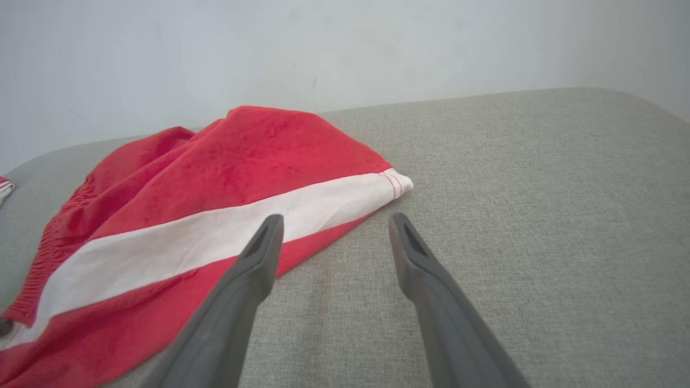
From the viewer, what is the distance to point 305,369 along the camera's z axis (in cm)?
14.0

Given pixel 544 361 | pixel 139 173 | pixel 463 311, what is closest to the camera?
pixel 463 311

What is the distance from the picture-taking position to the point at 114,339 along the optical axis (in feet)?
0.511

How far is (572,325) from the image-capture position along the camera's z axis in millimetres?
135

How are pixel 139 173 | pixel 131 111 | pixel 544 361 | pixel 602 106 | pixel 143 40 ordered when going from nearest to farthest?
pixel 544 361 < pixel 139 173 < pixel 602 106 < pixel 143 40 < pixel 131 111

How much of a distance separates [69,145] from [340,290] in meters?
0.893

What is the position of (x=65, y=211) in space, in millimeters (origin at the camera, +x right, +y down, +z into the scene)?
(-215, -2, 191)

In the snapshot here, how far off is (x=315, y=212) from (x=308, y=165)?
38 millimetres

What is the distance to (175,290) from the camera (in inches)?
6.83

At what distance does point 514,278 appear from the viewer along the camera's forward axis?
157 mm

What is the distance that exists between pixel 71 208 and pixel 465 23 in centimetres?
56.6

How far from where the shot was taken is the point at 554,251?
0.541 feet

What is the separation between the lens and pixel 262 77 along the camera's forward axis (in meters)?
0.514

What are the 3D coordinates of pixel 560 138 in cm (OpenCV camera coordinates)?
(20.9, -7.3, 25.1)

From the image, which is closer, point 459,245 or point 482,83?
point 459,245

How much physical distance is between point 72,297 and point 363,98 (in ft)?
1.671

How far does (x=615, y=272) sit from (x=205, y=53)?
64.5 centimetres

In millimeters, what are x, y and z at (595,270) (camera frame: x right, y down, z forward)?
(150, 34, 153)

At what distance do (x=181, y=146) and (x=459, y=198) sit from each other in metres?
0.235

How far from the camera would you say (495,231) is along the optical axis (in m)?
0.181

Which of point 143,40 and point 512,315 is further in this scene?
point 143,40

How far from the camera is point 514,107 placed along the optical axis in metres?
0.316

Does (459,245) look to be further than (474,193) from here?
No
